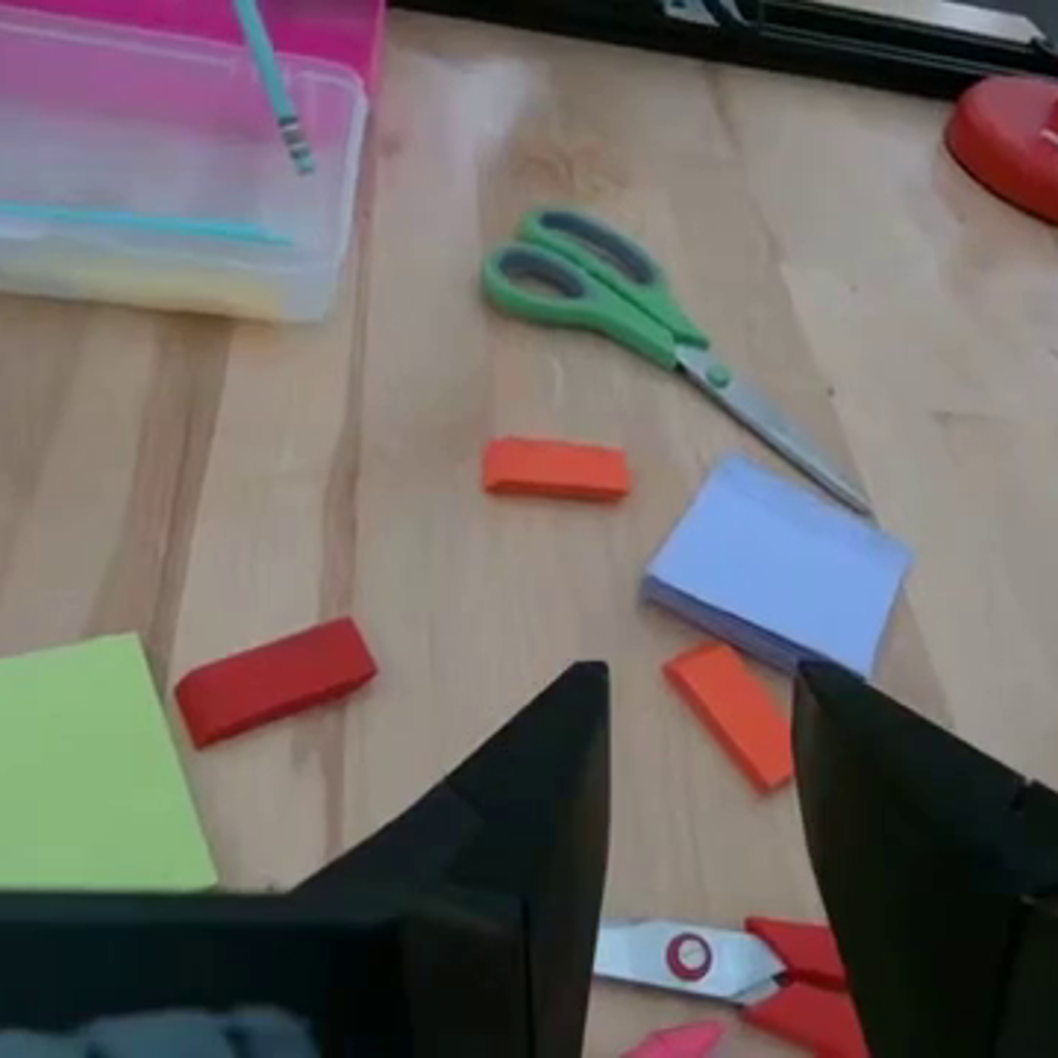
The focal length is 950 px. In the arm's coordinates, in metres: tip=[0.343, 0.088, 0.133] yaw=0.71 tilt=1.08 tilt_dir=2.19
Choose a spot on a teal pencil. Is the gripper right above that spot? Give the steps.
Teal pencil: at (298, 160)
Spot straight below the gripper: (535, 1028)
Error right in the picture ~ -0.123 m
Error up in the picture ~ 0.327 m
Picture right, in the arm's axes = (cos(yaw), sin(yaw)) = (cos(0.71), sin(0.71)) = (0.758, 0.652)
Picture up, in the arm's axes = (-sin(yaw), cos(yaw)) = (-0.652, 0.758)
Move = error right * picture right + error up * picture up = -0.123 * (0.758, 0.652) + 0.327 * (-0.652, 0.758) = (-0.306, 0.168) m
New position = tip + move = (0.343, 0.088) + (-0.306, 0.168) = (0.037, 0.256) m
Length of the move = sqrt((-0.306)**2 + 0.168**2) = 0.349 m
Lined up (within 0.02 m)? 0.349 >= 0.02, so no
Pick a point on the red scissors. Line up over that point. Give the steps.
Red scissors: at (768, 968)
Spot straight below the gripper: (535, 1028)
Error right in the picture ~ 0.056 m
Error up in the picture ~ 0.016 m
Picture right, in the arm's axes = (cos(yaw), sin(yaw)) = (cos(0.71), sin(0.71)) = (0.758, 0.652)
Picture up, in the arm's axes = (-sin(yaw), cos(yaw)) = (-0.652, 0.758)
Move = error right * picture right + error up * picture up = 0.056 * (0.758, 0.652) + 0.016 * (-0.652, 0.758) = (0.032, 0.049) m
New position = tip + move = (0.343, 0.088) + (0.032, 0.049) = (0.375, 0.137) m
Length of the move = sqrt(0.032**2 + 0.049**2) = 0.059 m
Lined up before moving (within 0.02 m)? 0.059 >= 0.02, so no
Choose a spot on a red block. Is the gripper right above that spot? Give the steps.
Red block: at (271, 680)
Spot straight below the gripper: (535, 1028)
Error right in the picture ~ -0.077 m
Error up in the picture ~ 0.079 m
Picture right, in the arm's axes = (cos(yaw), sin(yaw)) = (cos(0.71), sin(0.71)) = (0.758, 0.652)
Picture up, in the arm's axes = (-sin(yaw), cos(yaw)) = (-0.652, 0.758)
Move = error right * picture right + error up * picture up = -0.077 * (0.758, 0.652) + 0.079 * (-0.652, 0.758) = (-0.110, 0.010) m
New position = tip + move = (0.343, 0.088) + (-0.110, 0.010) = (0.233, 0.098) m
Length of the move = sqrt((-0.110)**2 + 0.010**2) = 0.110 m
Lined up (within 0.02 m)? 0.110 >= 0.02, so no
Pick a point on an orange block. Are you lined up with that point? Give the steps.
Orange block: at (533, 468)
Spot straight below the gripper: (535, 1028)
Error right in the picture ~ -0.012 m
Error up in the picture ~ 0.172 m
Picture right, in the arm's axes = (cos(yaw), sin(yaw)) = (cos(0.71), sin(0.71)) = (0.758, 0.652)
Picture up, in the arm's axes = (-sin(yaw), cos(yaw)) = (-0.652, 0.758)
Move = error right * picture right + error up * picture up = -0.012 * (0.758, 0.652) + 0.172 * (-0.652, 0.758) = (-0.121, 0.123) m
New position = tip + move = (0.343, 0.088) + (-0.121, 0.123) = (0.222, 0.211) m
Length of the move = sqrt((-0.121)**2 + 0.123**2) = 0.173 m
Lined up (within 0.02 m)? 0.173 >= 0.02, so no
